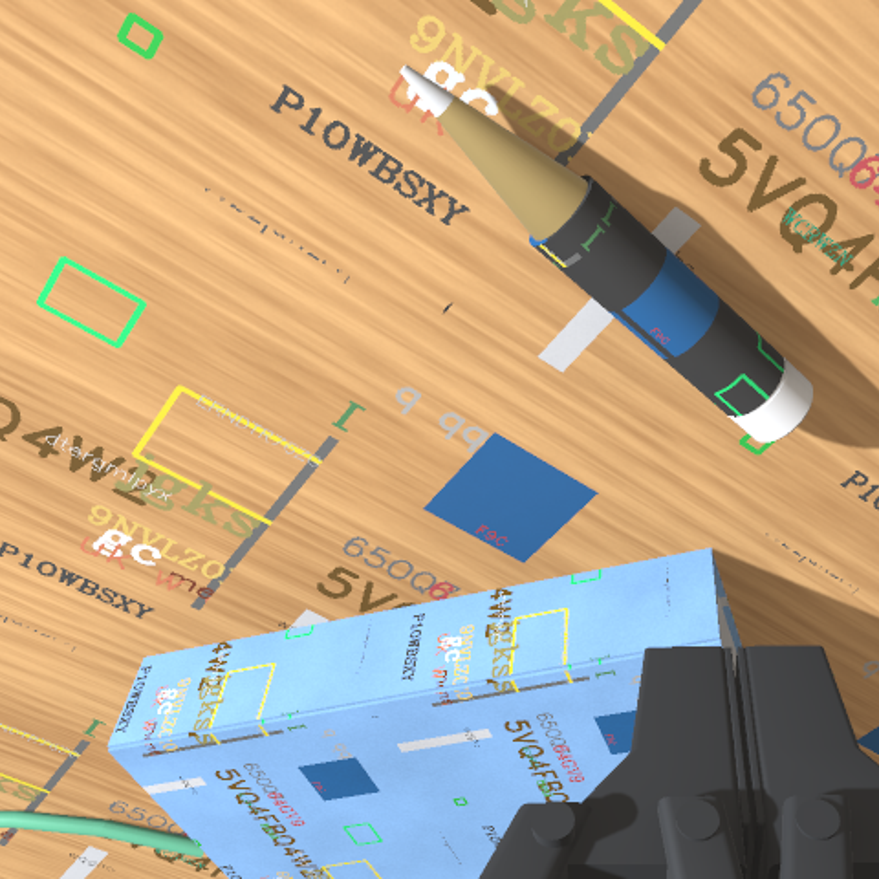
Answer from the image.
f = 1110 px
Q1. Is the gripper to the left of the marker in the image?
A1. No

Q2. How far should the end effector advance along its axis to be level with the book?
A2. Approximately 0.089m

Q3. Distance of the spot at (x=817, y=44) from the gripper fingertips?
A3. Approximately 0.130m

Q4. How far forward along the approach axis does the marker sit relative to the gripper's fingertips?
A4. Approximately 0.104m

